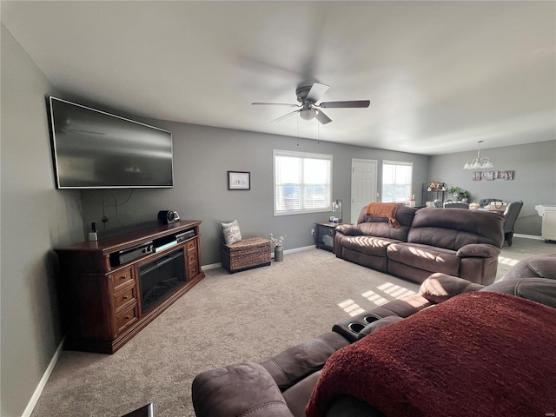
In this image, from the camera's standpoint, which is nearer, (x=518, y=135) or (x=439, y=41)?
(x=439, y=41)

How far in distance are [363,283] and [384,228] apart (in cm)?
139

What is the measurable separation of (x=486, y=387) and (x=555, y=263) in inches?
53.7

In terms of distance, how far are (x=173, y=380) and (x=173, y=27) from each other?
2.57 meters

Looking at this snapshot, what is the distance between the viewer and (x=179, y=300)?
2807mm

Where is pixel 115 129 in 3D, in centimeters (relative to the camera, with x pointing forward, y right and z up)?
(256, -192, 94)

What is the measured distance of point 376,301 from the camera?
2.67 meters

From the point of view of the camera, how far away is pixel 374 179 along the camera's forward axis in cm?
632

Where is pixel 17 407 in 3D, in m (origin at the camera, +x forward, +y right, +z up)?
(1.30, -1.56, -1.20)

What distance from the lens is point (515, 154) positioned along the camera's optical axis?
6.07 meters

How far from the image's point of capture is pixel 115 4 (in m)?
1.34

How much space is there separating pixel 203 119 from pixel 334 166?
10.7ft

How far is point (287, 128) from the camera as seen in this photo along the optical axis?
4.03 meters

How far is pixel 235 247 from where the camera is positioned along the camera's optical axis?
3643 millimetres

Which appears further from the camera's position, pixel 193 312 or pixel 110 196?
pixel 110 196

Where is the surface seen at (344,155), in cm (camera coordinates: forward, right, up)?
(557, 171, 135)

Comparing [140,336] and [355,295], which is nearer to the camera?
[140,336]

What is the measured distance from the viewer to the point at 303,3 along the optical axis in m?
1.35

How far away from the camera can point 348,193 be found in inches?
226

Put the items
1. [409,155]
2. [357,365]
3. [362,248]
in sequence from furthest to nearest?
[409,155], [362,248], [357,365]

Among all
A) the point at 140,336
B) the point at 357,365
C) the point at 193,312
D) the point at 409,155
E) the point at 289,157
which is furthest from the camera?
the point at 409,155

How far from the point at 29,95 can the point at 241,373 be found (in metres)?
2.53

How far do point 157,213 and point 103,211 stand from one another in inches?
26.4
